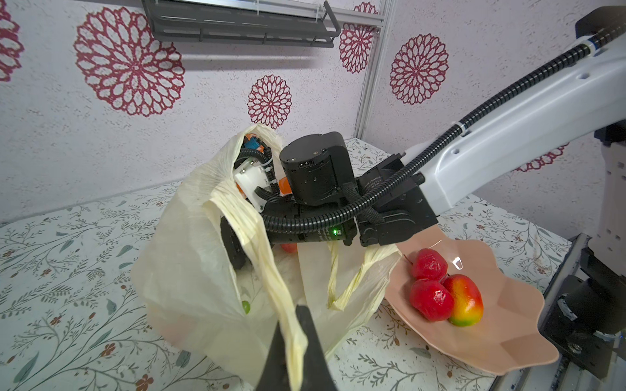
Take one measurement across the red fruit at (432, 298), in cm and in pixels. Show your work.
Physical size ≈ 5.1 cm
Edge pixels: (420, 312), (443, 287)
Size in the image = √((443 - 420)² + (312 - 287)²) = 34 px
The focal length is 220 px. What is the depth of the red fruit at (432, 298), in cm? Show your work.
Distance = focal length · physical size / size in the image = 220 · 5.1 / 34 = 33.0 cm
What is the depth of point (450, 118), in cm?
72.7
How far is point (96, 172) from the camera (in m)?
0.54
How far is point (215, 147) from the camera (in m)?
0.69
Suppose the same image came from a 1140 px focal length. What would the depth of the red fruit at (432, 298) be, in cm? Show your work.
Distance = focal length · physical size / size in the image = 1140 · 5.1 / 34 = 171.0 cm
